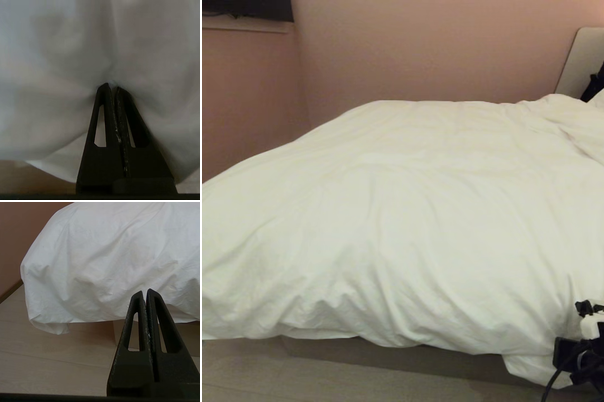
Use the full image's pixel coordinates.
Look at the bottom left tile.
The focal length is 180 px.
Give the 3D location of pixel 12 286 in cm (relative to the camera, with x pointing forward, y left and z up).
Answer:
(145.7, 63.3, 11.5)

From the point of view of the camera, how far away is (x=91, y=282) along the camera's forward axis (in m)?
0.539

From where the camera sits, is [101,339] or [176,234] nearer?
[176,234]

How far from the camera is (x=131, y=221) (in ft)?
1.740

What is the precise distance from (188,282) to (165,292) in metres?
0.066

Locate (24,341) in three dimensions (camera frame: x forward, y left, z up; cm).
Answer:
(105.8, 40.3, -21.5)

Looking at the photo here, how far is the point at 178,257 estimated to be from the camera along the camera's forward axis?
44.6 centimetres

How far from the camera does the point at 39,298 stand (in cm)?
58.8

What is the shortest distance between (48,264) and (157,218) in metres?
0.345

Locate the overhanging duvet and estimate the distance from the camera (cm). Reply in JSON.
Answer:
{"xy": [145, 252], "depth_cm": 48.9}

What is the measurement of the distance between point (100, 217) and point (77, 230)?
81 mm

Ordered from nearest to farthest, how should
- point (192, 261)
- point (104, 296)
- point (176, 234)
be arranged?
point (192, 261) < point (176, 234) < point (104, 296)

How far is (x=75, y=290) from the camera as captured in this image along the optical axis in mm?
578

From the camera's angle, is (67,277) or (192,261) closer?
(192,261)

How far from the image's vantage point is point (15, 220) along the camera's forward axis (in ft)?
4.689

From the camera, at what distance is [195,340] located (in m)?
0.744

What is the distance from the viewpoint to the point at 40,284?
1.914 feet

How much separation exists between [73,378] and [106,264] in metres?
0.565
